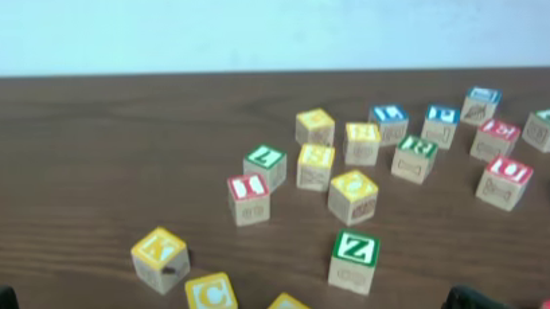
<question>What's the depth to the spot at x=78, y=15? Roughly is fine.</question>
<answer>It's roughly 0.55 m from the lens.</answer>
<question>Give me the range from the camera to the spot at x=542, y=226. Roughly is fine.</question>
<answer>The depth is 0.38 m.</answer>
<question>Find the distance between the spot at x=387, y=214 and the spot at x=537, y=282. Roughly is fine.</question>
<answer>The distance is about 0.11 m.</answer>
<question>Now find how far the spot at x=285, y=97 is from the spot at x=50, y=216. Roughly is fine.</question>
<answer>~0.30 m</answer>
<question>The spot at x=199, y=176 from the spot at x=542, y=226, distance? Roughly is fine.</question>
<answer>Looks like 0.30 m.</answer>
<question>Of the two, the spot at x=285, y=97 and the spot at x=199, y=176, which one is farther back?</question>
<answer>The spot at x=285, y=97.</answer>
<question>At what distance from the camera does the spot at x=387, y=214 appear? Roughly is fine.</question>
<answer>Around 0.39 m.</answer>
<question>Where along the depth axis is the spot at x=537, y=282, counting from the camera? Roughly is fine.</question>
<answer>Approximately 0.33 m.</answer>
